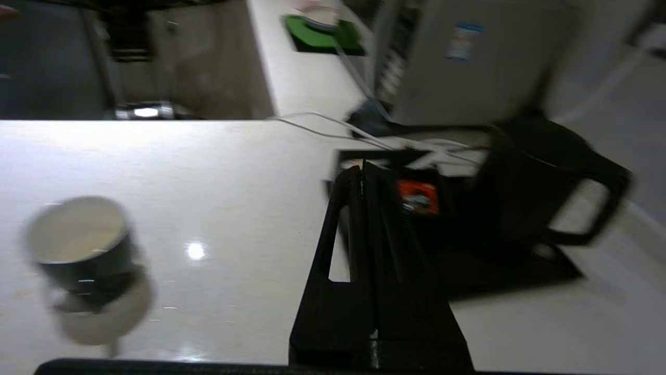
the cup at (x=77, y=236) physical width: 11 centimetres
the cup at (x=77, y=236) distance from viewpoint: 35 centimetres
